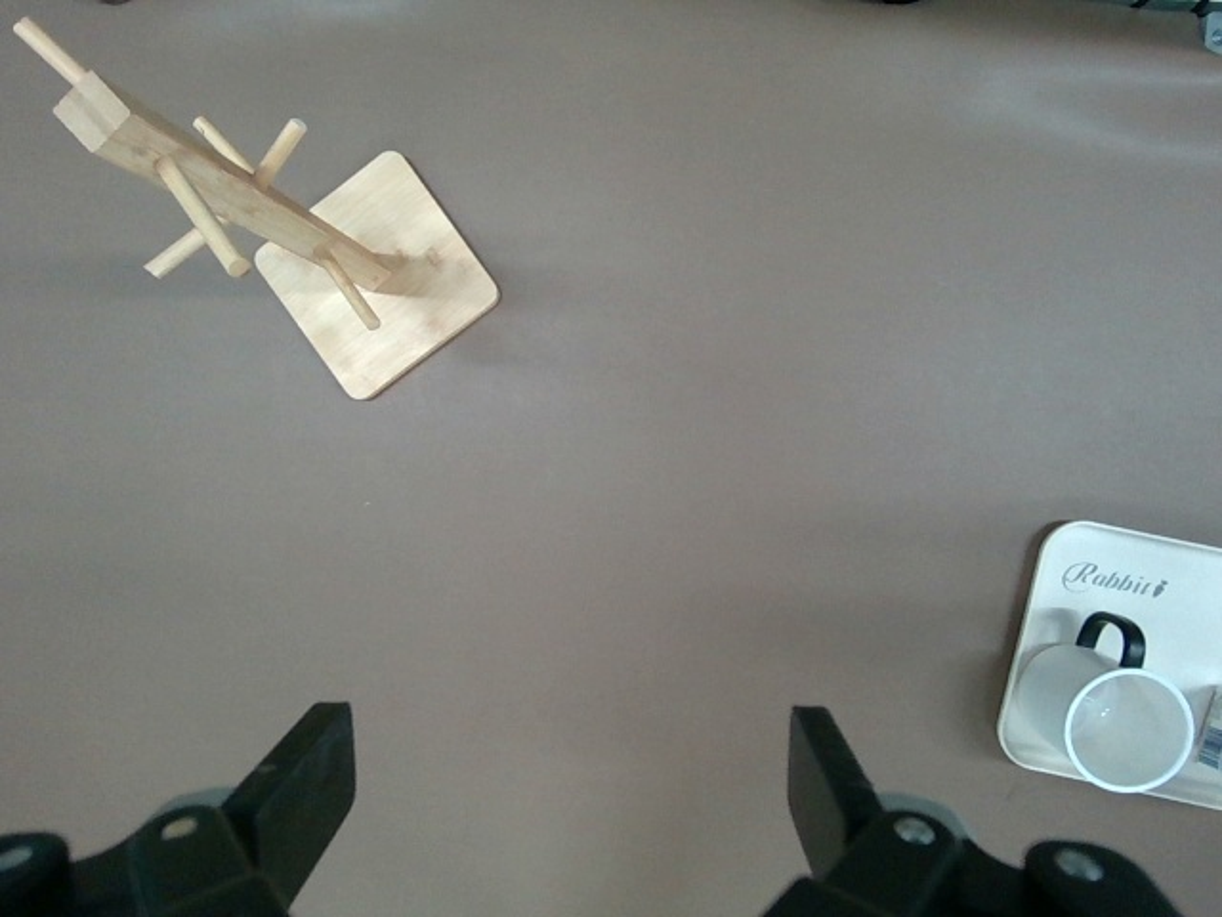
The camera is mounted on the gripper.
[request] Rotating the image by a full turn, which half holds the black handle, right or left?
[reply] Right.
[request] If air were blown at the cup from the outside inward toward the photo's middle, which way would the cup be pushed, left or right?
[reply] Left.
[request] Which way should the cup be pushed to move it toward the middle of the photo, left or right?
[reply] Left.
